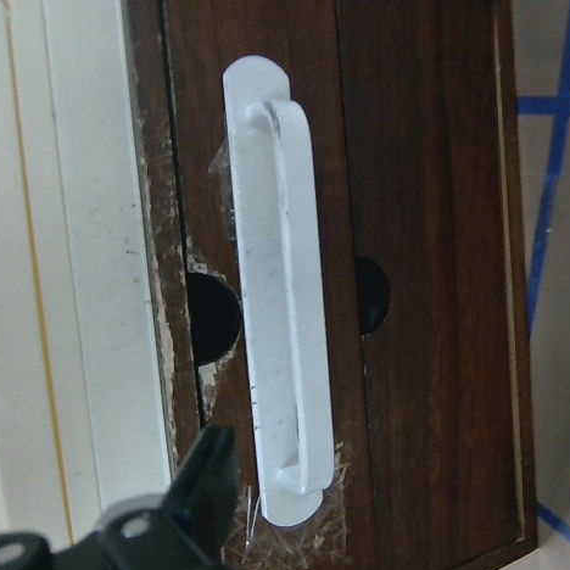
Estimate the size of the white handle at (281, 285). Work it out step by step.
True size ≈ 20.1 cm
Edge pixels: (262, 58), (302, 520)
Size in the image = sqrt((302 - 262)^2 + (520 - 58)^2) = 464 px
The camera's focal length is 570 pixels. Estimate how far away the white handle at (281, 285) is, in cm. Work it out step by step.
Distance = focal length * true size / size in the image = 570 * 20.1 / 464 = 24.7 cm
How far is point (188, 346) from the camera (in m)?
0.23
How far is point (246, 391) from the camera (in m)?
0.24
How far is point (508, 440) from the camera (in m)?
0.32
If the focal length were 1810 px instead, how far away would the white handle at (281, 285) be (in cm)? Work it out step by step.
Distance = focal length * true size / size in the image = 1810 * 20.1 / 464 = 78.4 cm
